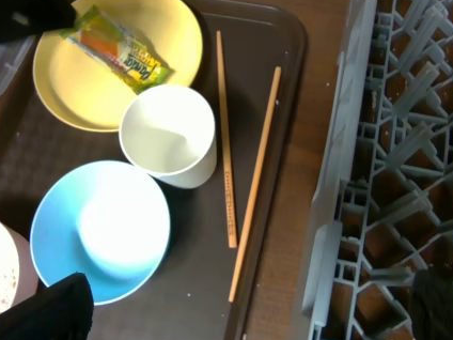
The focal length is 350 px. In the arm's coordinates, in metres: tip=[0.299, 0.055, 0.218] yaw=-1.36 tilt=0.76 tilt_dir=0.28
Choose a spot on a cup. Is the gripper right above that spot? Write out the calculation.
Cup: at (167, 130)
Spot straight below the gripper: (260, 298)
Gap right in the picture ≈ -0.087 m
Gap up in the picture ≈ 0.151 m
Picture right, in the arm's axes = (cos(yaw), sin(yaw)) = (cos(-1.36), sin(-1.36)) = (0.209, -0.978)
Picture up, in the arm's axes = (-sin(yaw), cos(yaw)) = (0.978, 0.209)
Move = gap right · picture right + gap up · picture up = -0.087 · (0.209, -0.978) + 0.151 · (0.978, 0.209) = (0.129, 0.117) m
Goal = tip + move = (0.299, 0.055) + (0.129, 0.117) = (0.428, 0.172) m
Distance to move = √(0.129² + 0.117²) = 0.174 m
Lined up (within 0.02 m)? 0.174 ≥ 0.02, so no
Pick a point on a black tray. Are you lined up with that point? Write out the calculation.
Black tray: at (167, 328)
Spot straight below the gripper: (260, 298)
Gap right in the picture ≈ -0.083 m
Gap up in the picture ≈ -0.026 m
Picture right, in the arm's axes = (cos(yaw), sin(yaw)) = (cos(-1.36), sin(-1.36)) = (0.209, -0.978)
Picture up, in the arm's axes = (-sin(yaw), cos(yaw)) = (0.978, 0.209)
Move = gap right · picture right + gap up · picture up = -0.083 · (0.209, -0.978) + (-0.026) · (0.978, 0.209) = (-0.043, 0.076) m
Goal = tip + move = (0.299, 0.055) + (-0.043, 0.076) = (0.256, 0.131) m
Distance to move = √((-0.043)² + 0.076²) = 0.087 m
Lined up (within 0.02 m)? 0.087 ≥ 0.02, so no
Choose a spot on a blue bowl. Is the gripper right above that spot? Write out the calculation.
Blue bowl: at (105, 182)
Spot straight below the gripper: (260, 298)
Gap right in the picture ≈ -0.143 m
Gap up in the picture ≈ 0.101 m
Picture right, in the arm's axes = (cos(yaw), sin(yaw)) = (cos(-1.36), sin(-1.36)) = (0.209, -0.978)
Picture up, in the arm's axes = (-sin(yaw), cos(yaw)) = (0.978, 0.209)
Move = gap right · picture right + gap up · picture up = -0.143 · (0.209, -0.978) + 0.101 · (0.978, 0.209) = (0.069, 0.161) m
Goal = tip + move = (0.299, 0.055) + (0.069, 0.161) = (0.368, 0.216) m
Distance to move = √(0.069² + 0.161²) = 0.175 m
Lined up (within 0.02 m)? 0.175 ≥ 0.02, so no
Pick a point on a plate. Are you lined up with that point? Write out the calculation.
Plate: at (87, 96)
Spot straight below the gripper: (260, 298)
Gap right in the picture ≈ -0.188 m
Gap up in the picture ≈ 0.206 m
Picture right, in the arm's axes = (cos(yaw), sin(yaw)) = (cos(-1.36), sin(-1.36)) = (0.209, -0.978)
Picture up, in the arm's axes = (-sin(yaw), cos(yaw)) = (0.978, 0.209)
Move = gap right · picture right + gap up · picture up = -0.188 · (0.209, -0.978) + 0.206 · (0.978, 0.209) = (0.162, 0.227) m
Goal = tip + move = (0.299, 0.055) + (0.162, 0.227) = (0.461, 0.282) m
Distance to move = √(0.162² + 0.227²) = 0.279 m
Lined up (within 0.02 m)? 0.279 ≥ 0.02, so no
